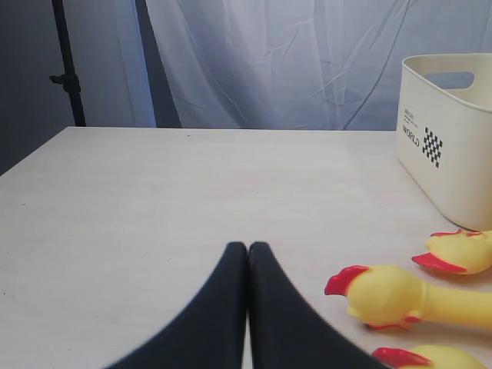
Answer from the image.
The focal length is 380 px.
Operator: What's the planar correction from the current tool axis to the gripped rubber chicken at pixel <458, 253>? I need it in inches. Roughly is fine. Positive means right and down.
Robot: 8, 5
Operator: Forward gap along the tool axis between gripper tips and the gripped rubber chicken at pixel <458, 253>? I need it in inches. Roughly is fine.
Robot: 8
